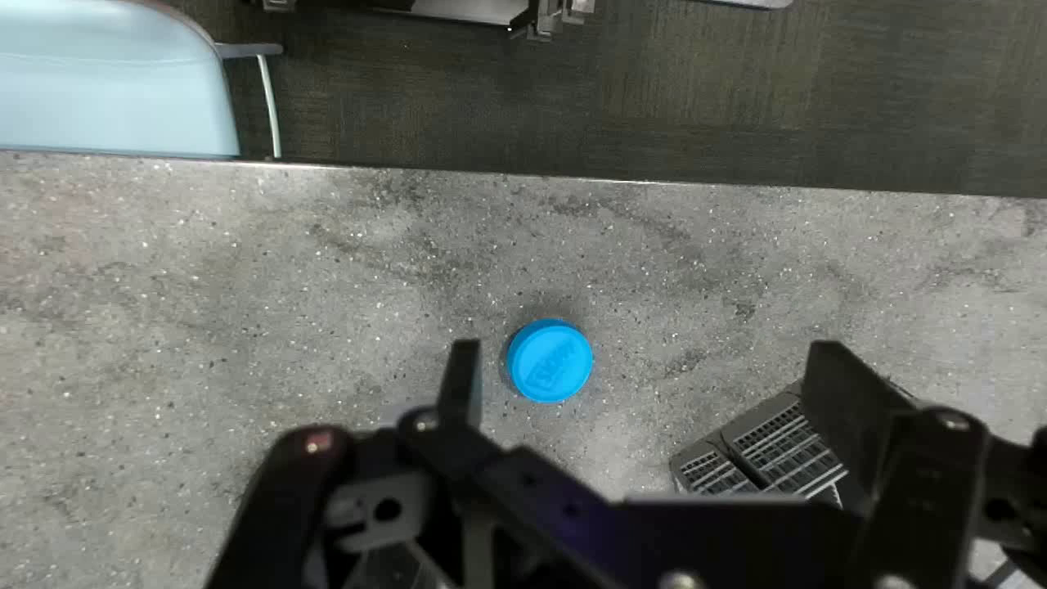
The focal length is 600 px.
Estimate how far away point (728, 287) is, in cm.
56.5
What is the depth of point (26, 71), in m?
0.66
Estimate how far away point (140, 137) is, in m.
0.70
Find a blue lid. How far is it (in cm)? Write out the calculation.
Position in the image: (550, 361)
Endpoints: (509, 376), (589, 344)
Size in pixels = √((589 − 509)² + (376 − 344)²) = 86 px
Physical size ≈ 7.4 cm
Distance = focal length × physical size ÷ size in pixels = 600 × 7.4 ÷ 86 = 51.6 cm
